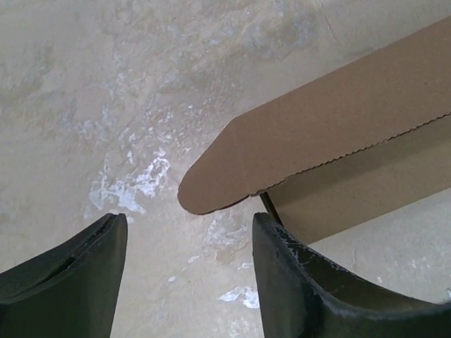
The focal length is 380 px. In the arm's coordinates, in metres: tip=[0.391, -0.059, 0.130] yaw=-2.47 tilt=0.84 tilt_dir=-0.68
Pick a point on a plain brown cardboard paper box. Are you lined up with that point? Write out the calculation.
Plain brown cardboard paper box: pixel (448, 104)
Going straight down, the gripper lands at: (233, 192)
Offset right in the image ≈ 0.090 m
Offset up in the image ≈ 0.044 m
Image right, in the arm's axes = (cos(yaw), sin(yaw)) = (cos(-2.47), sin(-2.47)) = (-0.783, -0.622)
Image up, in the arm's axes = (-sin(yaw), cos(yaw)) = (0.622, -0.783)
Move = offset right · image right + offset up · image up = 0.090 · (-0.783, -0.622) + 0.044 · (0.622, -0.783) = (-0.043, -0.090) m
New position = tip + move = (0.391, -0.059) + (-0.043, -0.090) = (0.348, -0.149) m
Distance to move = √((-0.043)² + (-0.090)²) = 0.100 m
Lined up (within 0.02 m)? 0.100 ≥ 0.02, so no
